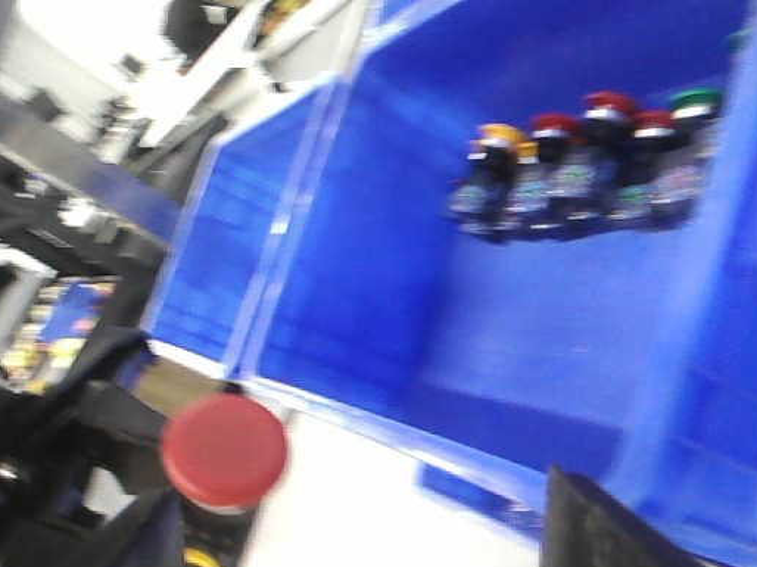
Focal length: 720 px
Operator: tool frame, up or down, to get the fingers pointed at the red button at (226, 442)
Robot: down
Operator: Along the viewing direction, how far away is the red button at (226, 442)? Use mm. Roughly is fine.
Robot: 220 mm
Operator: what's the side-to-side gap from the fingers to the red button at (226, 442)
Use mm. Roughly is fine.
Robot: left 40 mm
